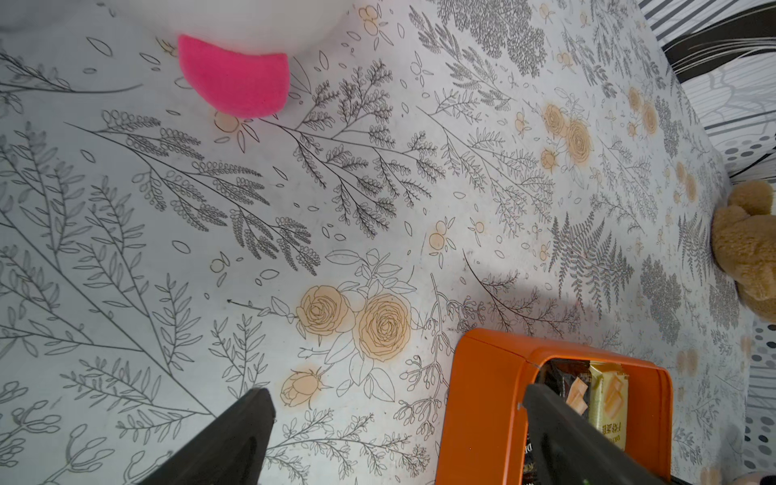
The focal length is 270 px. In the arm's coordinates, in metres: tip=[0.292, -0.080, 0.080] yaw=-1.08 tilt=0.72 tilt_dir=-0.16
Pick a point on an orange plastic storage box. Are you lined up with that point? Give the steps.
Orange plastic storage box: pixel (497, 362)
Where the gripper would land if lowered straight down: (334, 346)
Offset right in the image ≈ 0.093 m
Offset up in the image ≈ -0.013 m
Image right, in the arm's axes = (cos(yaw), sin(yaw)) = (cos(-1.08), sin(-1.08)) = (0.471, -0.882)
Image up, in the arm's axes = (-sin(yaw), cos(yaw)) = (0.882, 0.471)
Move = offset right × image right + offset up × image up = 0.093 × (0.471, -0.882) + (-0.013) × (0.882, 0.471) = (0.032, -0.088) m
Goal = tip + move = (0.292, -0.080) + (0.032, -0.088) = (0.324, -0.168) m
Length of the move = √(0.032² + (-0.088)²) = 0.094 m
Lined up (within 0.02 m)? 0.094 ≥ 0.02, so no
